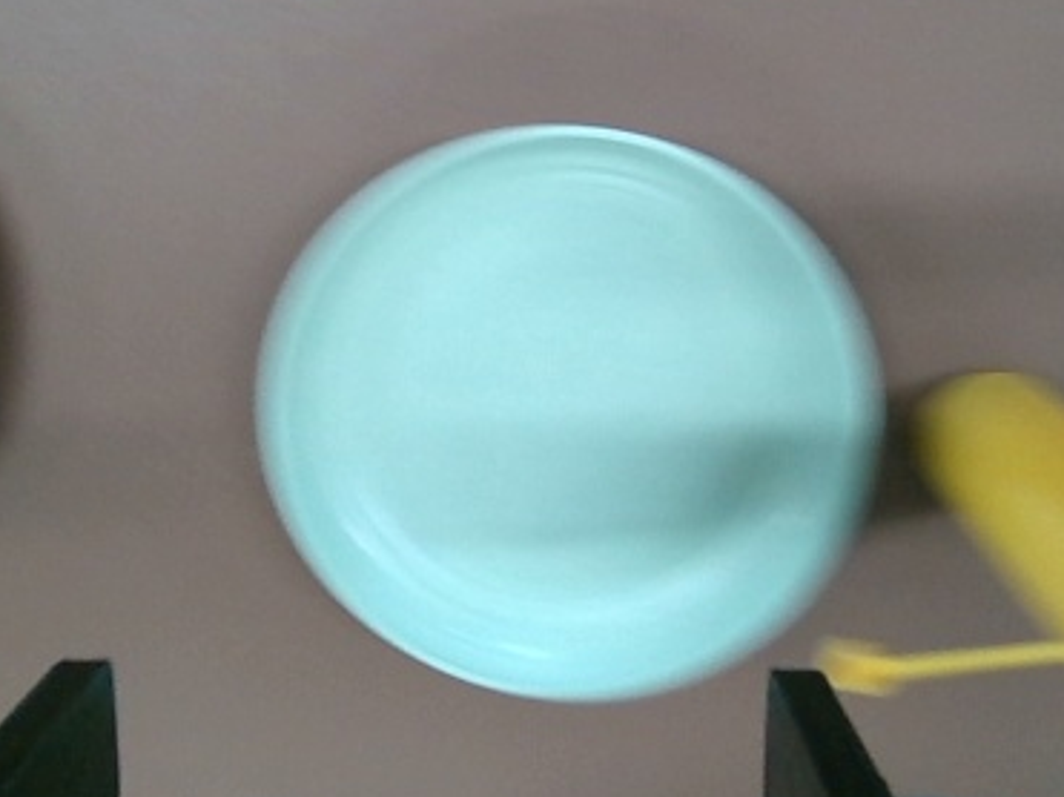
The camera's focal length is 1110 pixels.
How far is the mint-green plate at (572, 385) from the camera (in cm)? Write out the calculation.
Physical size ≈ 20.1 cm
Edges: (569, 127), (569, 698)
Size in the image = 698 − 127 = 571 px
Depth = focal length × physical size ÷ size in the image = 1110 × 20.1 ÷ 571 = 39.1 cm
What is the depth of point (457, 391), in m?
0.388
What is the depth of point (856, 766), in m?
0.121
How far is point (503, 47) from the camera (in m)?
0.369
